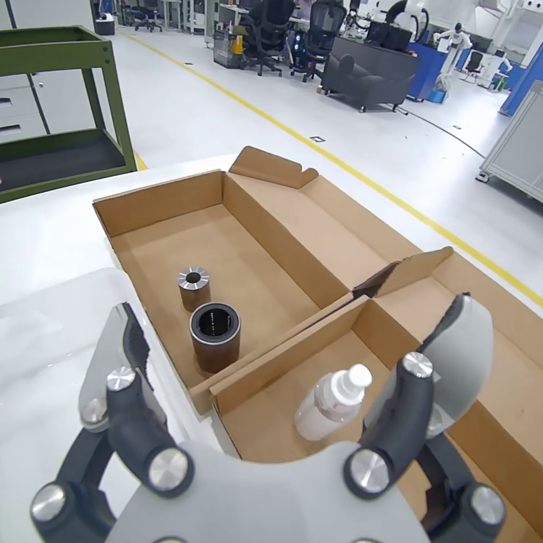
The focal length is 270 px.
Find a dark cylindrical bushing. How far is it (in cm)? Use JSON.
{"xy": [214, 322], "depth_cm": 28.8}
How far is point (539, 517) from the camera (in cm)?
22.8
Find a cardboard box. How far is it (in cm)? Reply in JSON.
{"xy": [286, 247], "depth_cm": 39.3}
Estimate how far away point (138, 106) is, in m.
2.258
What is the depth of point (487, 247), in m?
1.568
